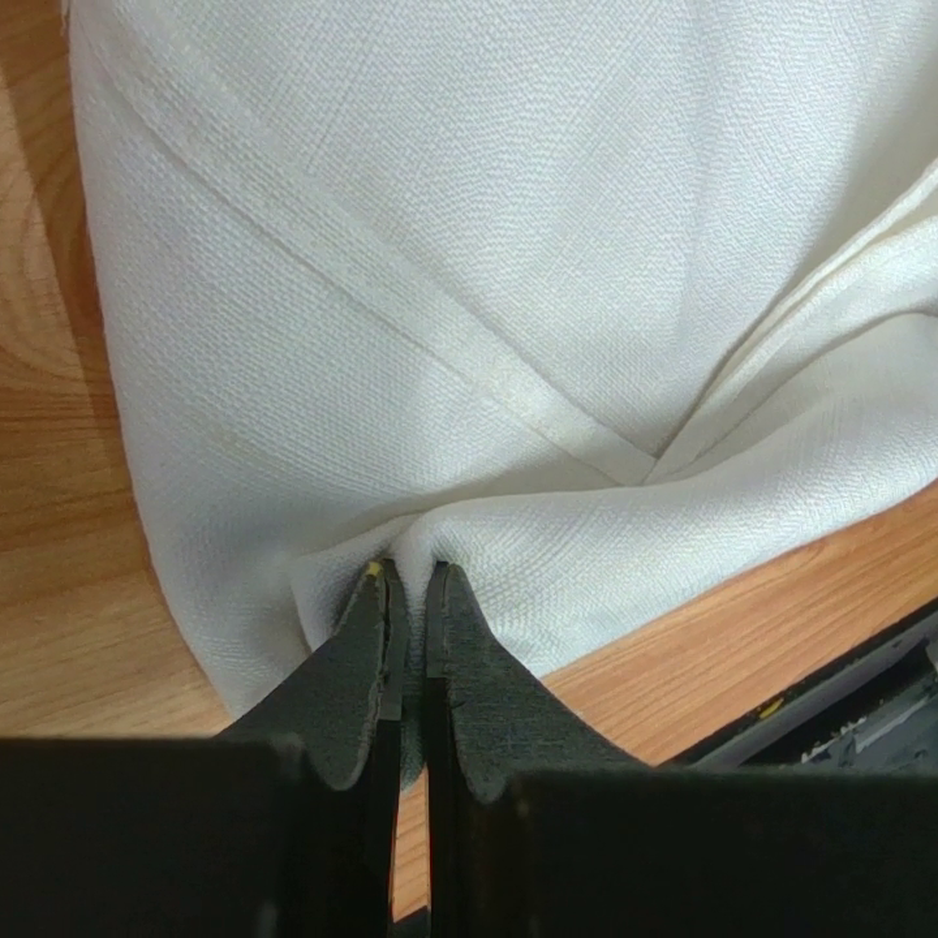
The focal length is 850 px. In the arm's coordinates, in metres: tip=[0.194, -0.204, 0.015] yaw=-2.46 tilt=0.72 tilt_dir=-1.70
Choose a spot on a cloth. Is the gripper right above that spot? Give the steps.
Cloth: at (545, 252)
Spot straight below the gripper: (384, 558)
Offset right in the image ≈ 0.033 m
Offset up in the image ≈ 0.053 m
Image right, in the arm's axes = (cos(yaw), sin(yaw)) = (cos(-2.46), sin(-2.46)) = (-0.777, -0.630)
Image up, in the arm's axes = (-sin(yaw), cos(yaw)) = (0.630, -0.777)
Move = offset right × image right + offset up × image up = 0.033 × (-0.777, -0.630) + 0.053 × (0.630, -0.777) = (0.008, -0.062) m
Target = tip + move = (0.194, -0.204) + (0.008, -0.062) = (0.202, -0.266) m
Length of the move = √(0.008² + (-0.062)²) = 0.063 m
Lined up (within 0.02 m)? 0.063 ≥ 0.02, so no
